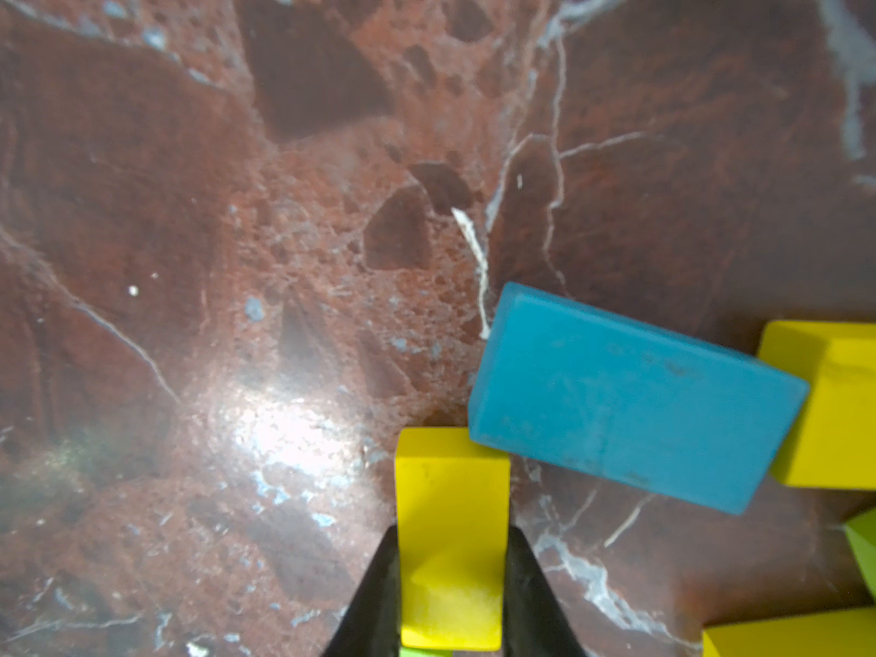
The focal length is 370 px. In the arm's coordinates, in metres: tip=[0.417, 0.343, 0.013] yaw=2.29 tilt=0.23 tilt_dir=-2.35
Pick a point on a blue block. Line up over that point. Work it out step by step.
Blue block: pixel (603, 395)
Spot straight below the gripper: (453, 540)
Gap right in the picture: about 0.029 m
Gap up in the picture: about 0.044 m
Picture right, in the arm's axes = (cos(yaw), sin(yaw)) = (cos(2.29), sin(2.29)) = (-0.659, 0.752)
Picture up, in the arm's axes = (-sin(yaw), cos(yaw)) = (-0.752, -0.659)
Move = gap right * picture right + gap up * picture up = 0.029 * (-0.659, 0.752) + 0.044 * (-0.752, -0.659) = (-0.052, -0.007) m
Goal = tip + move = (0.417, 0.343) + (-0.052, -0.007) = (0.365, 0.336) m
Distance to move = sqrt((-0.052)^2 + (-0.007)^2) = 0.052 m
Already lined up (within 0.02 m)? 0.052 >= 0.02, so no
